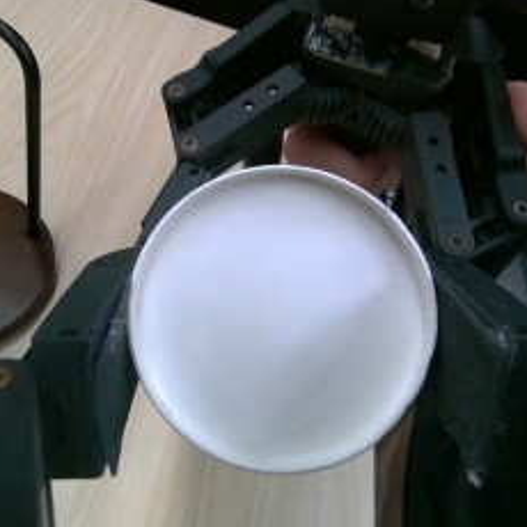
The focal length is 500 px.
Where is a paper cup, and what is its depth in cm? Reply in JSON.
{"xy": [282, 299], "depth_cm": 8.6}
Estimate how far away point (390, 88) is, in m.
0.161
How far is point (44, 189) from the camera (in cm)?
31.7
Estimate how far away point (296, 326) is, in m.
0.085
